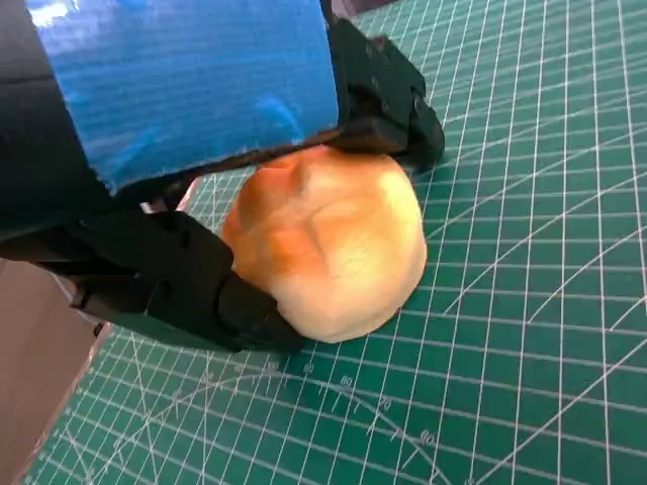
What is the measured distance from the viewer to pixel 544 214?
0.130 metres

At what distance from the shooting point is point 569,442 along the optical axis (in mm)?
94

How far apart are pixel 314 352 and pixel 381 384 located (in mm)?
28

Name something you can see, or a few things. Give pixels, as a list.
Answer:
- round golden bun [329,244]

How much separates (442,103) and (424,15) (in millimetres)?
91

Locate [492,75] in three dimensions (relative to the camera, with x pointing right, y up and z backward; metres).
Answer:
(0.078, 0.078, -0.180)

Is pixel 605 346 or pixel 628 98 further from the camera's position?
pixel 628 98

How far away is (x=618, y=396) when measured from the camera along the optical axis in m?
0.095

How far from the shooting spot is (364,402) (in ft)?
0.402

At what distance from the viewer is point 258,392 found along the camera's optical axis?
143mm

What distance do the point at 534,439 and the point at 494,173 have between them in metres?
0.092

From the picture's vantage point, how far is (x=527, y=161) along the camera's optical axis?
145mm

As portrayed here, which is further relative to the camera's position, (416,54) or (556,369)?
(416,54)

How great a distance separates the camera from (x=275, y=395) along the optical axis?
0.139 m

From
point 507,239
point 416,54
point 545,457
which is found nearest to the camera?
point 545,457

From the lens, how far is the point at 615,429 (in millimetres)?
92

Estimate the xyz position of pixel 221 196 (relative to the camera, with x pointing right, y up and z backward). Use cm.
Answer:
(-5.8, 2.8, -23.1)

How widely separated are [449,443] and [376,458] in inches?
0.83
